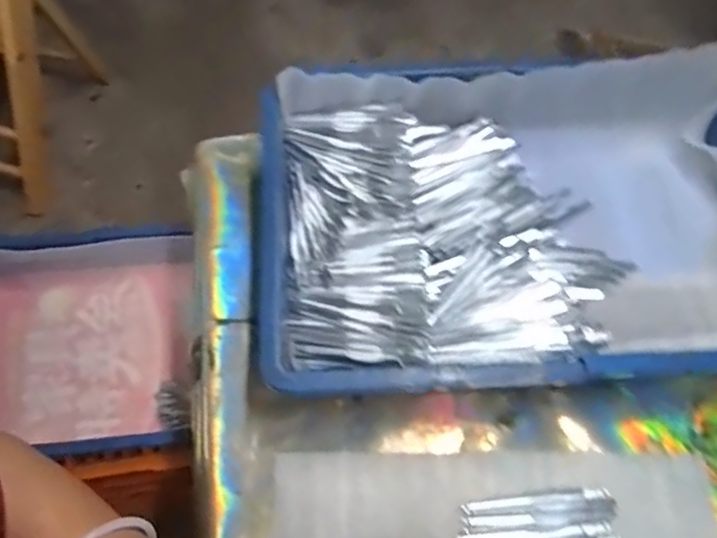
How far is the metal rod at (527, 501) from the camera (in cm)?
40.9
